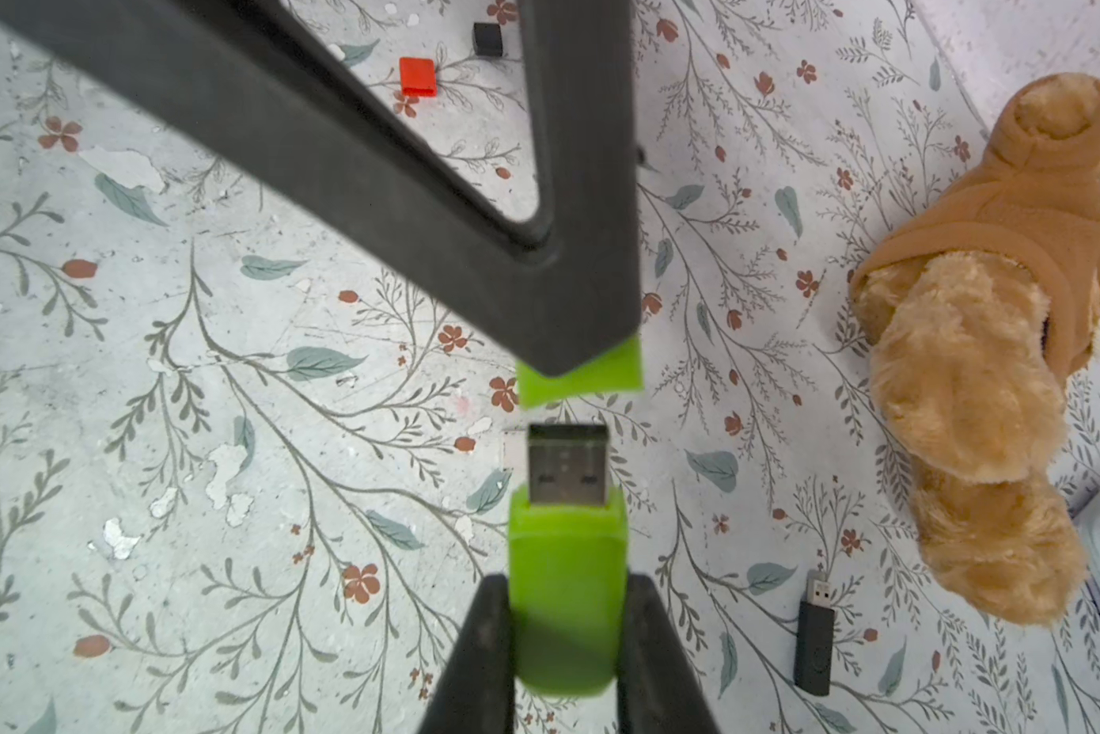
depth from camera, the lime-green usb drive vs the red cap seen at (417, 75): closer
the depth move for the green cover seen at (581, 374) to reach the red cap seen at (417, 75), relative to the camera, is farther
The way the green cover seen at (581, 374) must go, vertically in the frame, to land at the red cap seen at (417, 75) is up.
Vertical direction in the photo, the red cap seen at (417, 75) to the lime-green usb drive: down.
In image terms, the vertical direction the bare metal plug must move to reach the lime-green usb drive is down.
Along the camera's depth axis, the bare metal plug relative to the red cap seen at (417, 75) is closer.
